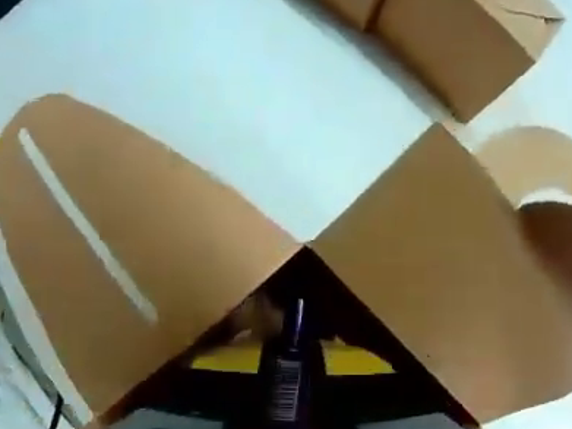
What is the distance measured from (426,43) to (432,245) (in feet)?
0.518

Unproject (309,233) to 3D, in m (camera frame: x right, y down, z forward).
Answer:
(0.013, 0.011, 0.169)

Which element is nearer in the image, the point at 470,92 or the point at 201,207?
the point at 201,207

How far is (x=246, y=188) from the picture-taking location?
173 mm

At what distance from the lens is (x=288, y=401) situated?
0.311ft

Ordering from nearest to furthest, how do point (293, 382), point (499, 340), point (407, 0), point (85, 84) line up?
point (499, 340), point (293, 382), point (407, 0), point (85, 84)

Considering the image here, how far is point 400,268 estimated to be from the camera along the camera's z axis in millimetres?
73

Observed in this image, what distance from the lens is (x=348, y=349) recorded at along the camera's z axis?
3.98 inches

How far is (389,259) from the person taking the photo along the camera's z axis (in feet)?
0.244

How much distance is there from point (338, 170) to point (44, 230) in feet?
0.493

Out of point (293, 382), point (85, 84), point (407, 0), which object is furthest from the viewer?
point (85, 84)

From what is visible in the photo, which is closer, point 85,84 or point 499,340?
point 499,340

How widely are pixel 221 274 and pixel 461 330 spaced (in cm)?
6.7

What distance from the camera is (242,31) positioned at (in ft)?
0.628

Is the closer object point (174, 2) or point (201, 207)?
point (201, 207)

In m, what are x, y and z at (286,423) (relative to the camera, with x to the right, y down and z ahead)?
(0.000, 0.073, 0.090)

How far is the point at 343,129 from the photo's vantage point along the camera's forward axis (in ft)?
0.592

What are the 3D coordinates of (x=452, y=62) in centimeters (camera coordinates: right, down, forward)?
(10.3, -9.2, 15.3)

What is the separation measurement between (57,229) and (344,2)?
0.720 ft

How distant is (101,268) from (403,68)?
0.701 ft

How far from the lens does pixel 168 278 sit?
0.081 metres

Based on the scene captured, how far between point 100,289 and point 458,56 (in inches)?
8.18

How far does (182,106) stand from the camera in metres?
0.180
